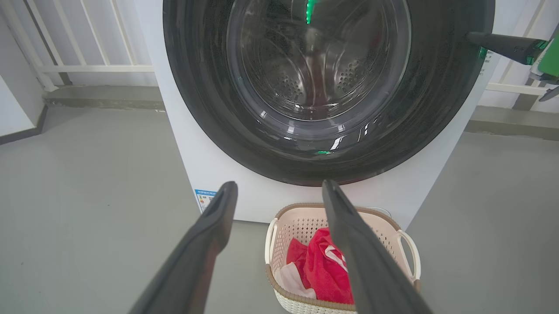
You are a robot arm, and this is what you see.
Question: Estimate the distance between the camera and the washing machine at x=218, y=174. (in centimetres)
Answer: 55.5 centimeters

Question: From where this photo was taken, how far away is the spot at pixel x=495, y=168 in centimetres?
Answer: 92.0 centimeters

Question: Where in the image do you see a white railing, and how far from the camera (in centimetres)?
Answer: x=87, y=68, 145.5 centimeters

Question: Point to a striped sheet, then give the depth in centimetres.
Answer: striped sheet not found

